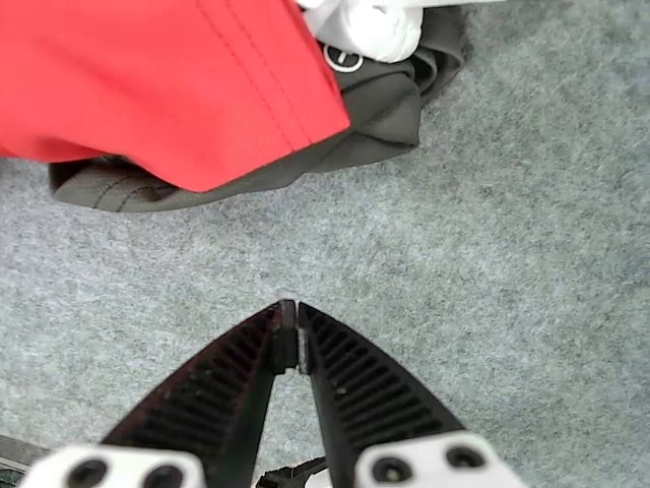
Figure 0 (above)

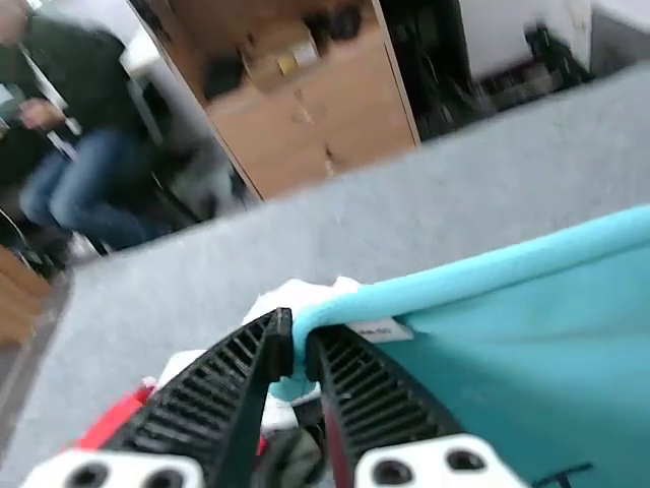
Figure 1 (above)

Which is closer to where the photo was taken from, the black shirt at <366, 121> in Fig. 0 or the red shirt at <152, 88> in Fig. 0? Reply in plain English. The red shirt is the nearer one.
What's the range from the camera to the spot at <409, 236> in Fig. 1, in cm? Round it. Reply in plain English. Close to 48 cm.
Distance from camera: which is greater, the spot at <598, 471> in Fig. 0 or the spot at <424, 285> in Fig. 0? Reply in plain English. The spot at <598, 471> in Fig. 0 is deeper.
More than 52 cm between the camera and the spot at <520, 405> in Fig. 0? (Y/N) N
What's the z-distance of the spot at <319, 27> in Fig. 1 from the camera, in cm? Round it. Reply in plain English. About 131 cm.
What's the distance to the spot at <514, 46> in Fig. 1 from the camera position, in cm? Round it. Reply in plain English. It's about 168 cm away.
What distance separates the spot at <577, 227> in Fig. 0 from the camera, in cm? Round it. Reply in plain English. Roughly 21 cm.
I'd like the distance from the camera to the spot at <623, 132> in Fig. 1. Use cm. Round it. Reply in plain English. The camera is 43 cm from the spot at <623, 132> in Fig. 1.
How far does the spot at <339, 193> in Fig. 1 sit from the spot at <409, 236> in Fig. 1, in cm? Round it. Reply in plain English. ~13 cm
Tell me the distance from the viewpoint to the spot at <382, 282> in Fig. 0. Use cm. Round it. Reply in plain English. The spot at <382, 282> in Fig. 0 sits about 22 cm away.
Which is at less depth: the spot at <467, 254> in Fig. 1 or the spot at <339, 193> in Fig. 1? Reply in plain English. Looks like the spot at <467, 254> in Fig. 1.
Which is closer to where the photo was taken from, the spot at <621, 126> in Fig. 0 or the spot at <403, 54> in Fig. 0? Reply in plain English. The spot at <403, 54> in Fig. 0 is closer.
